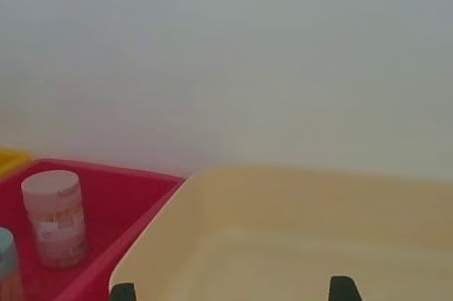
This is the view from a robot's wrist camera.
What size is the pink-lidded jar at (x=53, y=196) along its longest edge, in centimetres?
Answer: 8.8 centimetres.
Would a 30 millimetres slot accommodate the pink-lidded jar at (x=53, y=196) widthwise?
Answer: No.
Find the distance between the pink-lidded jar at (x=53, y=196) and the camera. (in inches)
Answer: 15.5 inches.
